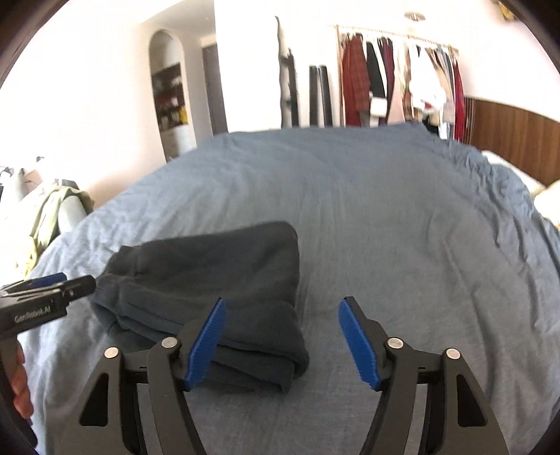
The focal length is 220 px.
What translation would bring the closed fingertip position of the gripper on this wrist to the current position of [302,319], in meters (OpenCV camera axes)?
(0.019, 0.045, 0.087)

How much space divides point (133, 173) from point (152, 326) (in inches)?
96.73

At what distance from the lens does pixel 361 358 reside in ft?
0.236

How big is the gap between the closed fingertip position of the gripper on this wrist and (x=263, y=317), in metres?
0.046

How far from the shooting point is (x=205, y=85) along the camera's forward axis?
9.081 feet

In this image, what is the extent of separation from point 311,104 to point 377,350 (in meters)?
1.847

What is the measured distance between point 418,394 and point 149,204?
669 millimetres

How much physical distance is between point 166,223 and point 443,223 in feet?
1.870

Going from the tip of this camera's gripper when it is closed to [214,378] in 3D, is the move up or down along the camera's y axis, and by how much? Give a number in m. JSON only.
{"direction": "down", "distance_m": 0.073}

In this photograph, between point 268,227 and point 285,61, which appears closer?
point 268,227

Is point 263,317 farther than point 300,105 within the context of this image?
No

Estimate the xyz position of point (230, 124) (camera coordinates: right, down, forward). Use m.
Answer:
(-0.512, -1.130, 1.817)

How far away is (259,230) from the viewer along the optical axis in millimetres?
249

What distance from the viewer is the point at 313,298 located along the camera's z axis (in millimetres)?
238

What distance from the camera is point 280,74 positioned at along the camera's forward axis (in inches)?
52.57

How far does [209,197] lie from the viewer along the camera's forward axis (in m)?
0.490

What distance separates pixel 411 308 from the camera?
0.681ft

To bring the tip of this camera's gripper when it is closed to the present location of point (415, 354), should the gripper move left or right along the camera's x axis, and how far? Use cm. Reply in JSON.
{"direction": "right", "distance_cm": 4.8}

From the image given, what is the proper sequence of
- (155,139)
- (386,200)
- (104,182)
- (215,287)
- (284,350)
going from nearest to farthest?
(284,350) < (215,287) < (386,200) < (104,182) < (155,139)

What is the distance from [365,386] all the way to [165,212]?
1.667ft

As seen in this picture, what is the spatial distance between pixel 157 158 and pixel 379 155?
2508mm

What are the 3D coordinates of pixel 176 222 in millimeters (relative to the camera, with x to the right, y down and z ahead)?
(-223, -40, 410)

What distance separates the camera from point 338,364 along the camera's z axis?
0.559 ft

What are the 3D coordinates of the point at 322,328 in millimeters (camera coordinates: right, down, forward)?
(39, 89, 205)

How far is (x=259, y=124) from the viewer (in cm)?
169.9

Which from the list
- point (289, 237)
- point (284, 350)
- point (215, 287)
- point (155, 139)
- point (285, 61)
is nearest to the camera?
point (284, 350)

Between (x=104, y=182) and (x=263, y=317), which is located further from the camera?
(x=104, y=182)
